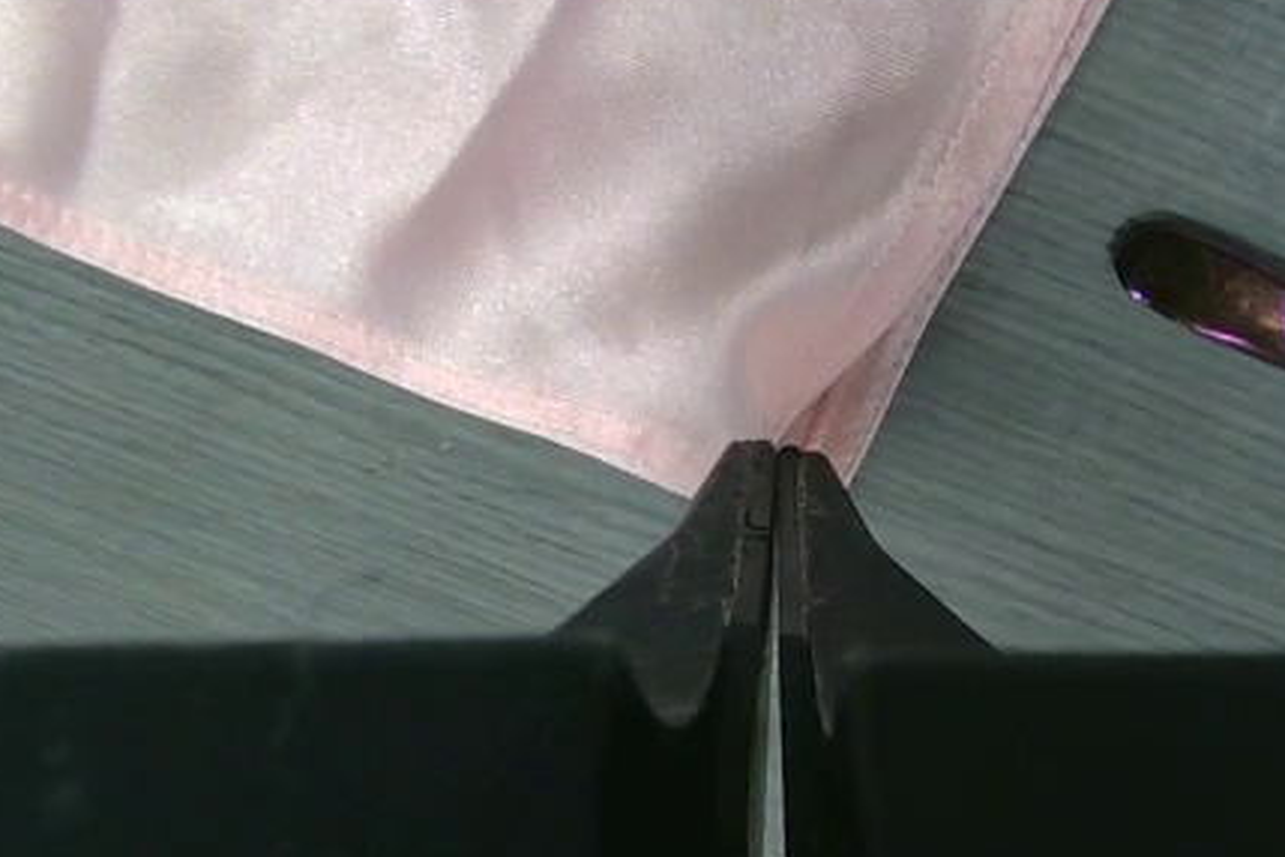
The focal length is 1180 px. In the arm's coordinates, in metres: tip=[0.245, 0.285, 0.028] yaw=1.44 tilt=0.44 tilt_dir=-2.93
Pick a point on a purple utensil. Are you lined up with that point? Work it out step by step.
Purple utensil: pixel (1202, 280)
Going straight down, the gripper lands at: (794, 422)
Gap right in the picture ≈ 0.050 m
Gap up in the picture ≈ 0.026 m
Picture right, in the arm's axes = (cos(yaw), sin(yaw)) = (cos(1.44), sin(1.44)) = (0.130, 0.991)
Picture up, in the arm's axes = (-sin(yaw), cos(yaw)) = (-0.991, 0.130)
Move = gap right × picture right + gap up × picture up = 0.050 × (0.130, 0.991) + 0.026 × (-0.991, 0.130) = (-0.019, 0.053) m
Goal = tip + move = (0.245, 0.285) + (-0.019, 0.053) = (0.226, 0.338) m
Distance to move = √((-0.019)² + 0.053²) = 0.056 m
Lined up (within 0.02 m)? 0.056 ≥ 0.02, so no
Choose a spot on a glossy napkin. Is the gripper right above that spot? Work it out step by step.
Glossy napkin: pixel (558, 22)
Going straight down, the gripper lands at: (794, 422)
Gap right in the picture ≈ -0.028 m
Gap up in the picture ≈ 0.054 m
Picture right, in the arm's axes = (cos(yaw), sin(yaw)) = (cos(1.44), sin(1.44)) = (0.130, 0.991)
Picture up, in the arm's axes = (-sin(yaw), cos(yaw)) = (-0.991, 0.130)
Move = gap right × picture right + gap up × picture up = -0.028 × (0.130, 0.991) + 0.054 × (-0.991, 0.130) = (-0.057, -0.021) m
Goal = tip + move = (0.245, 0.285) + (-0.057, -0.021) = (0.188, 0.264) m
Distance to move = √((-0.057)² + (-0.021)²) = 0.061 m
Lined up (within 0.02 m)? 0.061 ≥ 0.02, so no
